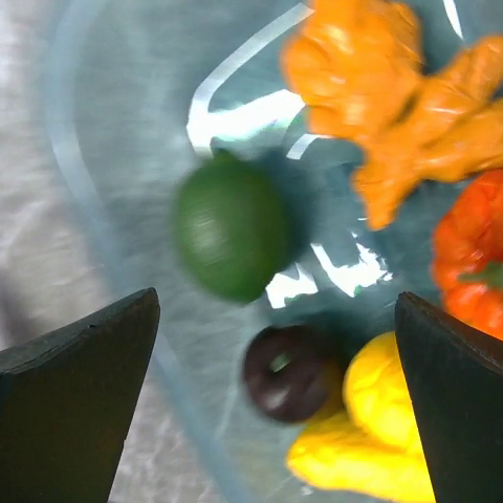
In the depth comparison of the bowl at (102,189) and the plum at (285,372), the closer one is the plum.
